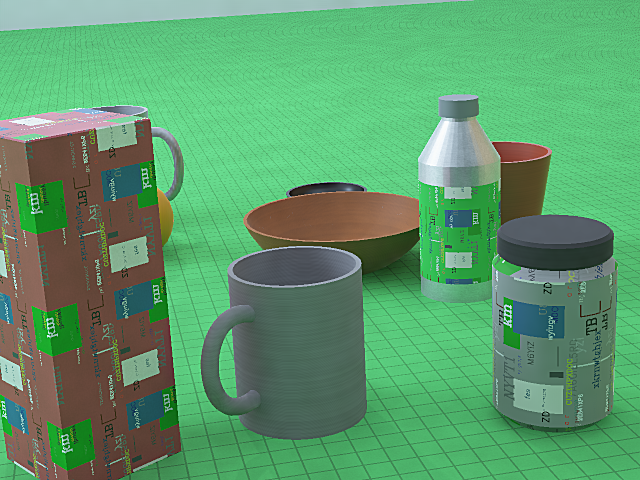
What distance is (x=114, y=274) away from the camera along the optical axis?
0.54 m

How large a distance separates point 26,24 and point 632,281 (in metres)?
3.10

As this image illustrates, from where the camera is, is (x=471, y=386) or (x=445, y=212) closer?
(x=471, y=386)

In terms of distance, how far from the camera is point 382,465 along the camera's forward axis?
568 mm

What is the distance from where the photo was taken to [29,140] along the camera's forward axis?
496 mm

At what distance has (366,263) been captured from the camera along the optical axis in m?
0.85

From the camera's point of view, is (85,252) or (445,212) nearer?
(85,252)

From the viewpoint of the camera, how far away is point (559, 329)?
0.57 metres

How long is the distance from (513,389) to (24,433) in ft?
0.89

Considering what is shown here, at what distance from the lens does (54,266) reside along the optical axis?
0.52m

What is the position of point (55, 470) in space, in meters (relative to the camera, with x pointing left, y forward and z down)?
(0.138, 0.552, 0.120)

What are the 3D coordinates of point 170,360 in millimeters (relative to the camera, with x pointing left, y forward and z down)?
(82, 577, 66)

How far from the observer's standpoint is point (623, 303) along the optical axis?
2.581 ft

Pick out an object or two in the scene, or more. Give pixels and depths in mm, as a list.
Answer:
- bowl (340,224): 966 mm
- mug (292,343): 584 mm

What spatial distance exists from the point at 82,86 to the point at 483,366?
1578mm

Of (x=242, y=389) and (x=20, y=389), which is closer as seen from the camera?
(x=20, y=389)

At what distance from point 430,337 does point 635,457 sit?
20.5 cm

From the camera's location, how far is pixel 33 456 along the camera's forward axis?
568 millimetres
